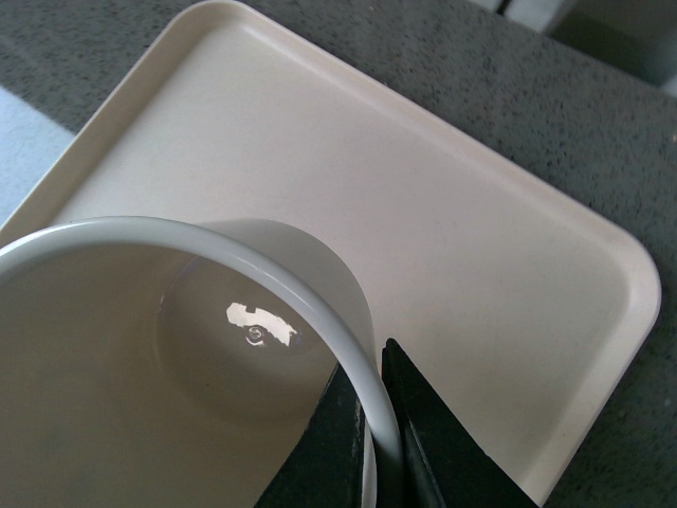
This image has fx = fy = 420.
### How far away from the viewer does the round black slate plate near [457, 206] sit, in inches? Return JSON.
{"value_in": null}

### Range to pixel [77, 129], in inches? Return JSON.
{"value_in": 10.0}

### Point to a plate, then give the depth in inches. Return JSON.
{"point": [476, 243], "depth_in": 8.7}

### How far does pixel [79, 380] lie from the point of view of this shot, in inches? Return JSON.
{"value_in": 4.6}

